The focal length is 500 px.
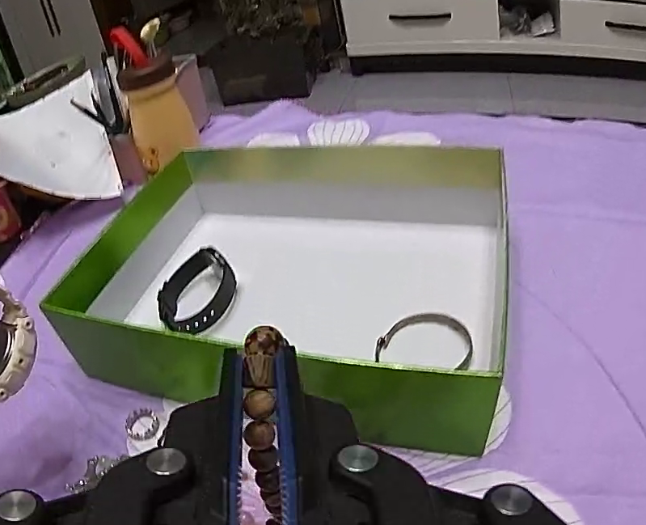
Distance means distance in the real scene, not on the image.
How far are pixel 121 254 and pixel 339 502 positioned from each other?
33.1 cm

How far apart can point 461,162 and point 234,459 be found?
323 millimetres

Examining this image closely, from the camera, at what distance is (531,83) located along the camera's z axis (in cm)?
165.2

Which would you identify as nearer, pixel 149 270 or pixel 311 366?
pixel 311 366

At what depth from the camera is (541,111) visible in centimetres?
149.0

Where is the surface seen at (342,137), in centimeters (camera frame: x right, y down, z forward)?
(2.4, -14.1, 55.6)

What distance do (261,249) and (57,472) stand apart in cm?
23.9

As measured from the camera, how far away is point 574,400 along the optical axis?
26.1cm

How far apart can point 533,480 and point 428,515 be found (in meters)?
0.211

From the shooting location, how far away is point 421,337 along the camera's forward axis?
31.6 cm

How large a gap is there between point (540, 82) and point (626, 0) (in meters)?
0.488

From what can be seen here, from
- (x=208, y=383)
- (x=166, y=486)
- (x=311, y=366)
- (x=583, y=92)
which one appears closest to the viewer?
(x=166, y=486)

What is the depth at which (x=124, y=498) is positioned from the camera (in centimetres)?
6.3

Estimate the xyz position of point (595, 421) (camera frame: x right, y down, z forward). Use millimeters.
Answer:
(160, 92, 247)

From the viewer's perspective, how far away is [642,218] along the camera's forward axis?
370mm

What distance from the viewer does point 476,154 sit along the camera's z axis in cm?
35.1

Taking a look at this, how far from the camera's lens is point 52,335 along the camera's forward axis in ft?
1.199

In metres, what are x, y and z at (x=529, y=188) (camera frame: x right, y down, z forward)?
(0.192, -0.066, 0.427)

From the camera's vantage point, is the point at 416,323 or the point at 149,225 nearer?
the point at 416,323

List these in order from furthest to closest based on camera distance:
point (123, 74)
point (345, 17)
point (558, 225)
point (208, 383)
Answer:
1. point (345, 17)
2. point (123, 74)
3. point (558, 225)
4. point (208, 383)

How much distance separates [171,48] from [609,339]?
10.747 feet

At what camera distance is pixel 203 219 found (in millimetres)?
461

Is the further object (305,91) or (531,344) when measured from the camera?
(305,91)
